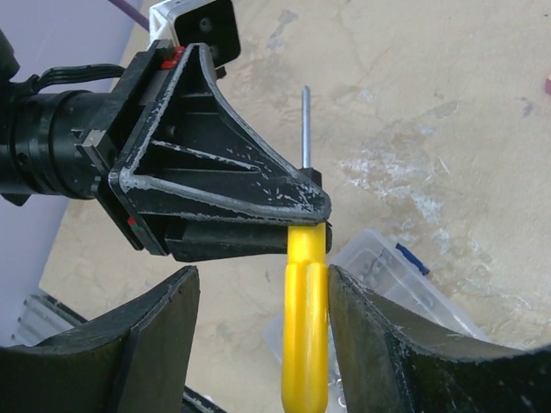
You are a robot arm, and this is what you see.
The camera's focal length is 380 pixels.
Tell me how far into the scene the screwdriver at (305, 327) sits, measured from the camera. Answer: Maybe 136 mm.
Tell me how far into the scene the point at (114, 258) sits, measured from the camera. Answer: Maybe 523 mm.
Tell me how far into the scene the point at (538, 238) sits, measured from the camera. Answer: Maybe 274 mm.
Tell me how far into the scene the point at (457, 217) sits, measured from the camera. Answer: Maybe 306 mm.
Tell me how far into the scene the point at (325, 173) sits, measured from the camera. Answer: Maybe 382 mm.
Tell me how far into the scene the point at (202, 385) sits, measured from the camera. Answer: Maybe 389 mm.
